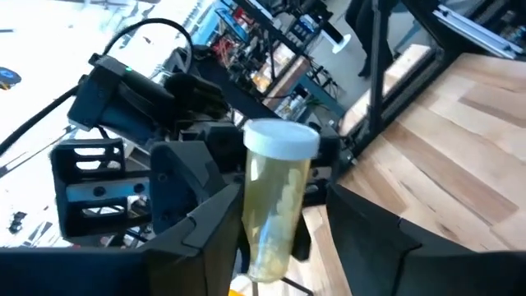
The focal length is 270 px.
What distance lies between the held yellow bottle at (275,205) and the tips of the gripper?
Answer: 1.1 centimeters
